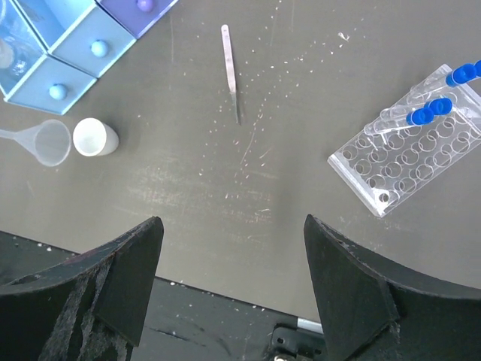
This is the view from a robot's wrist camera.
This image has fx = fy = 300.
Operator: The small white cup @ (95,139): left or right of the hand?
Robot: left
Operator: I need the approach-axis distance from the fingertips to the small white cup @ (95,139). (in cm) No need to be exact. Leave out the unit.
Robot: 20
